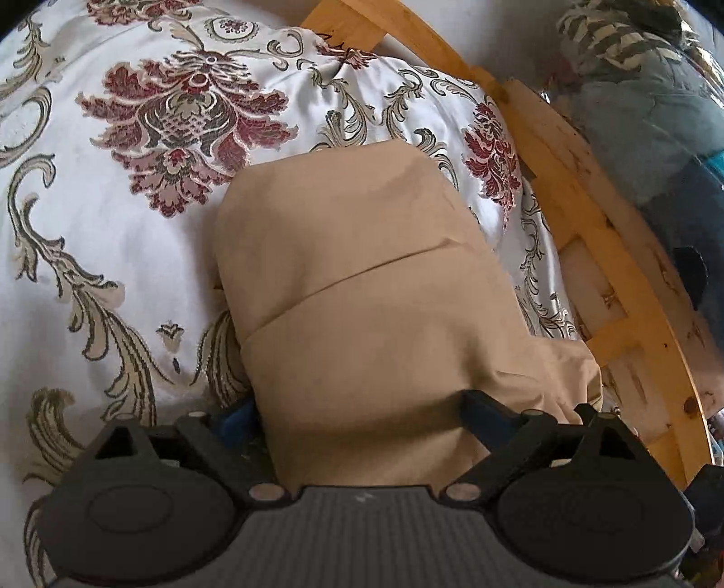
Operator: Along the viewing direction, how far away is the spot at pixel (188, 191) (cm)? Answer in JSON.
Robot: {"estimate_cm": 18.1}
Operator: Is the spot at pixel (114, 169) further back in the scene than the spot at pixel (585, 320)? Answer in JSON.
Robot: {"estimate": false}
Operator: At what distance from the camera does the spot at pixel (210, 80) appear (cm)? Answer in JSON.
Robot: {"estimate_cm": 20.3}
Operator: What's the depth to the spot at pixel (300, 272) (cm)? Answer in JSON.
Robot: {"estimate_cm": 14.3}
